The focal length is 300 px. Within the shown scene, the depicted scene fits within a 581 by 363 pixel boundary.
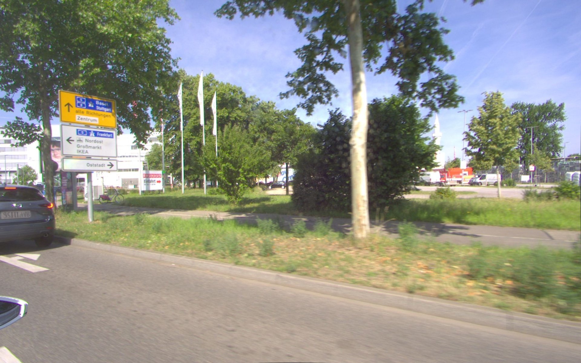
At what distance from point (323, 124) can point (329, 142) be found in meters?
0.84

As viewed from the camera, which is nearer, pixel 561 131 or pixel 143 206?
pixel 143 206

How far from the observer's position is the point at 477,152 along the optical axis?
18137 mm

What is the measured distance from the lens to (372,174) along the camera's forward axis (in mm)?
11845

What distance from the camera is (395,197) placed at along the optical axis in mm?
13204

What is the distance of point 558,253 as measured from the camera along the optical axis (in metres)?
5.76

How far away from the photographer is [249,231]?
843 centimetres

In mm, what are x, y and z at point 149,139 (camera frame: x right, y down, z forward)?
(-7762, -2509, 16323)

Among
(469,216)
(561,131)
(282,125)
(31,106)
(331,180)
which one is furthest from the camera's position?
(561,131)

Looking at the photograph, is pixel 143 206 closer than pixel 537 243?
No

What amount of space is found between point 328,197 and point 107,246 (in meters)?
9.43

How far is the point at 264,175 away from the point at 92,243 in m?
11.5

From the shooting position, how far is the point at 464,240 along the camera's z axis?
775 cm

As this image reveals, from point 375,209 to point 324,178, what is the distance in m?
3.09

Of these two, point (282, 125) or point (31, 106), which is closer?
point (31, 106)

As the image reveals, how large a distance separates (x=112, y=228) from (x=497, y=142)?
1967cm

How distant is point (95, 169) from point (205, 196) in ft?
52.5

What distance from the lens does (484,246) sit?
21.8ft

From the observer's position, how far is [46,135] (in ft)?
44.9

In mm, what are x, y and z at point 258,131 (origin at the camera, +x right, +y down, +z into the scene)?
(-2719, -4460, 24885)

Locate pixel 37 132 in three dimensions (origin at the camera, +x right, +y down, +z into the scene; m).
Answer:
(-11.42, -2.38, 13.38)

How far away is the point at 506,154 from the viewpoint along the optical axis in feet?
56.5

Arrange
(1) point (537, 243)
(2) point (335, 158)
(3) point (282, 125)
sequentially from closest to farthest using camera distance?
(1) point (537, 243) < (2) point (335, 158) < (3) point (282, 125)
